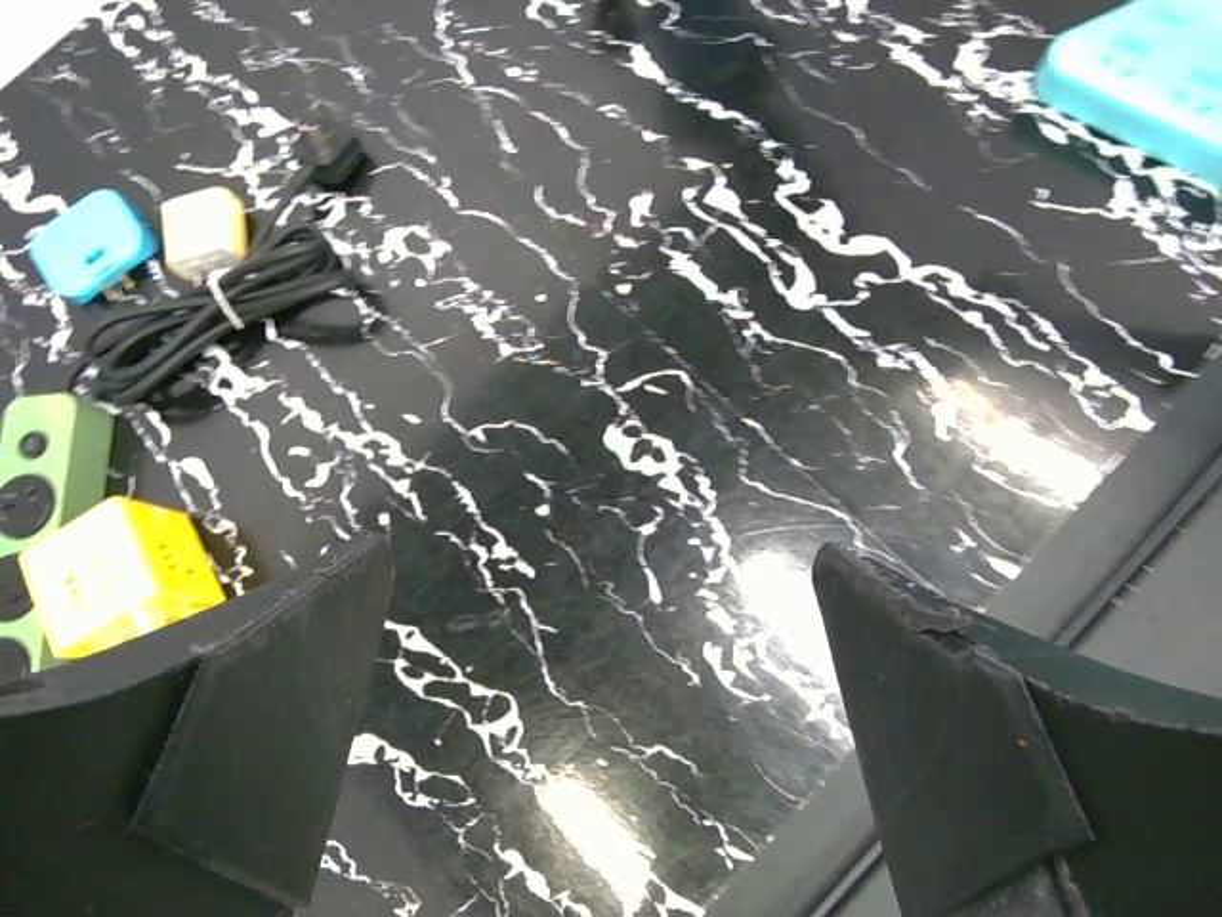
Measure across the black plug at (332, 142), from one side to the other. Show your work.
Physical size ≈ 3.5 cm
Edges: (309, 167), (348, 127)
Size in pixels = √((348 - 309)² + (167 - 127)²) = 56 px
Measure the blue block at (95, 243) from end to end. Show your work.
Physical size ≈ 6.8 cm
Edges: (48, 282), (135, 212)
Size in pixels = √((135 - 48)² + (282 - 212)²) = 112 px
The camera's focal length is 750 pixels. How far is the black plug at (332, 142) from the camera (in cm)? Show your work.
Depth = focal length × physical size / size in pixels = 750 × 3.5 / 56 = 46.9 cm
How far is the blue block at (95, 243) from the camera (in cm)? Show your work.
Depth = focal length × physical size / size in pixels = 750 × 6.8 / 112 = 45.5 cm
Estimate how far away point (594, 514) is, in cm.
40.2
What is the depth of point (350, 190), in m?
0.470
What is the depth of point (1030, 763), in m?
0.077
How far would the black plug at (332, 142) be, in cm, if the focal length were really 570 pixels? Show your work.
Depth = focal length × physical size / size in pixels = 570 × 3.5 / 56 = 35.6 cm
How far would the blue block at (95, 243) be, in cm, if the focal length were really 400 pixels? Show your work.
Depth = focal length × physical size / size in pixels = 400 × 6.8 / 112 = 24.3 cm
